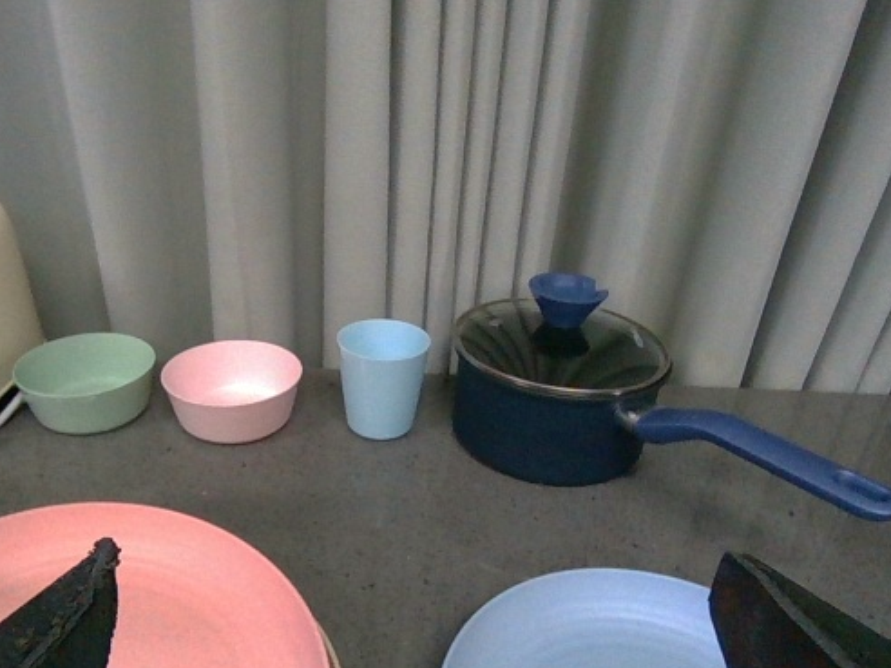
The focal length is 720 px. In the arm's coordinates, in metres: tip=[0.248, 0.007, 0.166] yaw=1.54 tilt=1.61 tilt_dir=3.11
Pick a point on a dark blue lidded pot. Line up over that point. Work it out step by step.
Dark blue lidded pot: pixel (567, 393)
Where the gripper would land: below the picture
Offset right in the picture ≈ 0.141 m
Offset up in the picture ≈ 0.370 m
Picture right, in the arm's axes = (cos(yaw), sin(yaw)) = (cos(1.54), sin(1.54)) = (0.031, 1.000)
Picture up, in the arm's axes = (-sin(yaw), cos(yaw)) = (-1.000, 0.031)
Move = offset right × picture right + offset up × picture up = 0.141 × (0.031, 1.000) + 0.370 × (-1.000, 0.031) = (-0.366, 0.152) m
Target = tip + move = (0.248, 0.007) + (-0.366, 0.152) = (-0.118, 0.159) m
Length of the move = √((-0.366)² + 0.152²) = 0.396 m
Lined up before moving (within 0.02 m)? 0.396 ≥ 0.02, so no
